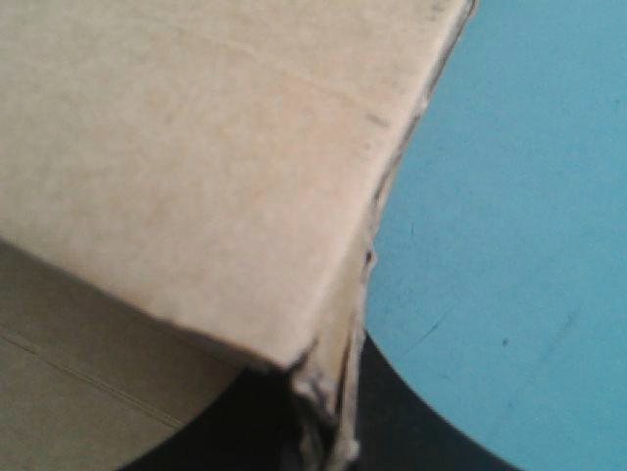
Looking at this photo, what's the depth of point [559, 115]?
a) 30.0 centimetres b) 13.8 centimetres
a
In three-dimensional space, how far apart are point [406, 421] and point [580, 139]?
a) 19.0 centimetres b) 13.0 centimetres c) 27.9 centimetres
c
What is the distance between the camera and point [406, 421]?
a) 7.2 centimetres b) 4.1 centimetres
a
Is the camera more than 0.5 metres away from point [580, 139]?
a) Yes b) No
b
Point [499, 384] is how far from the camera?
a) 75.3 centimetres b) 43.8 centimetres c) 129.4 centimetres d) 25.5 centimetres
d
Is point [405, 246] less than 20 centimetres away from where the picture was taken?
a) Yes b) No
b
